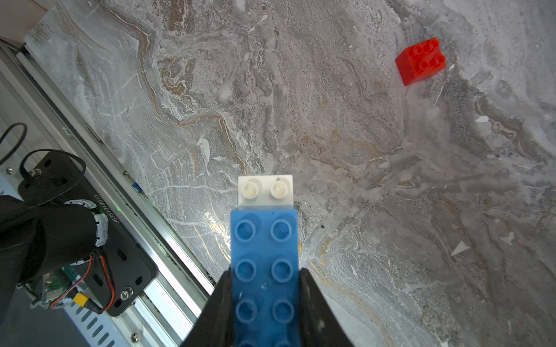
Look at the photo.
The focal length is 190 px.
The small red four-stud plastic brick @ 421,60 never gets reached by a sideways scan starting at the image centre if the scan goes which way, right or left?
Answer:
Left.
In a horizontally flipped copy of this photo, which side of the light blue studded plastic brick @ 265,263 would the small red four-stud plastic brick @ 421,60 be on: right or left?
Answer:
Left.
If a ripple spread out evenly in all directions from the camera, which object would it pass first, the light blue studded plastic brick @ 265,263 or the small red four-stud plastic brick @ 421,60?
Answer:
The light blue studded plastic brick.
